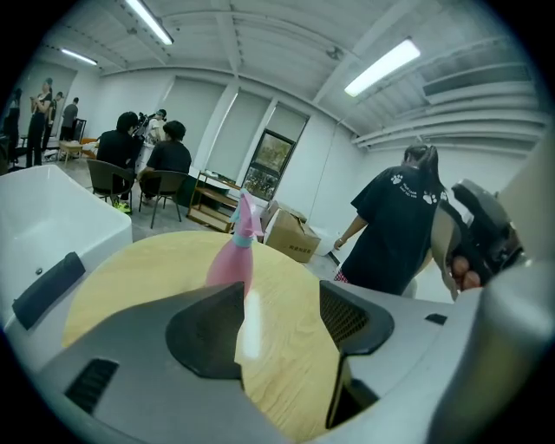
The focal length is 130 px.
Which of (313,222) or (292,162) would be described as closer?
(292,162)

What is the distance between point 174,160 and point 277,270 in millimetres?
1454

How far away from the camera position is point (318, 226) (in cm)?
292.3

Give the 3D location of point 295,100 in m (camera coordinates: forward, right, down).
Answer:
(2.068, 0.306, -2.416)

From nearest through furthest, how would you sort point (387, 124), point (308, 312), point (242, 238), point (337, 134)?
point (242, 238)
point (308, 312)
point (387, 124)
point (337, 134)

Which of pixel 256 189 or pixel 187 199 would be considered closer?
pixel 187 199

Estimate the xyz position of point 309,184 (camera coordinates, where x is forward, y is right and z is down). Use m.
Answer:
(2.632, 0.607, -0.747)

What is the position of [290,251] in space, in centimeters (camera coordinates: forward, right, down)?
(175.5, 15.0, 43.7)

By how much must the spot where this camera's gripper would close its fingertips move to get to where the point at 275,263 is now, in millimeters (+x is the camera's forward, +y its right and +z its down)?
(283, -22, 81)

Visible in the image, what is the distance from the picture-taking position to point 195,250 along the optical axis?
11.60 inches

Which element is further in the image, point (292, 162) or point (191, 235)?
point (292, 162)

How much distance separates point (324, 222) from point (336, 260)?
3.040 ft

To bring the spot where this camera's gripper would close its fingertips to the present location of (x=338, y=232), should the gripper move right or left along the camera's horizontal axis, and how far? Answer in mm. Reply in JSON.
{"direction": "right", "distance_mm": 1073}

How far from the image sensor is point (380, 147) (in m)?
2.037

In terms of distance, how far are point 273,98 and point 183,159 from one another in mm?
2198

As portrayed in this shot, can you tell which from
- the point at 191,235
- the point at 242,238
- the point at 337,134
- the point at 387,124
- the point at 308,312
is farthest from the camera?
the point at 337,134

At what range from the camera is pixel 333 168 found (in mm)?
2571

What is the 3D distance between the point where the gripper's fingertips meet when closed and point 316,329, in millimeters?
222

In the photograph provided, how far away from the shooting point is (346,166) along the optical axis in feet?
8.435

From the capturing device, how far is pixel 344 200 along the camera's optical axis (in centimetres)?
272.9

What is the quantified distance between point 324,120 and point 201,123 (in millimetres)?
2532

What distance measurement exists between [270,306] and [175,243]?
0.912 ft

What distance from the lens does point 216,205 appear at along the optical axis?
206.4cm

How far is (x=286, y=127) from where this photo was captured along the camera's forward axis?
2.378 metres

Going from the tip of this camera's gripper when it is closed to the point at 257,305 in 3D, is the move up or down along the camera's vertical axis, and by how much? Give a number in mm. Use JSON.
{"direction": "down", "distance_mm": 119}

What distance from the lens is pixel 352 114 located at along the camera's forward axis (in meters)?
1.922

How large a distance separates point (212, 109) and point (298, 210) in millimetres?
2812
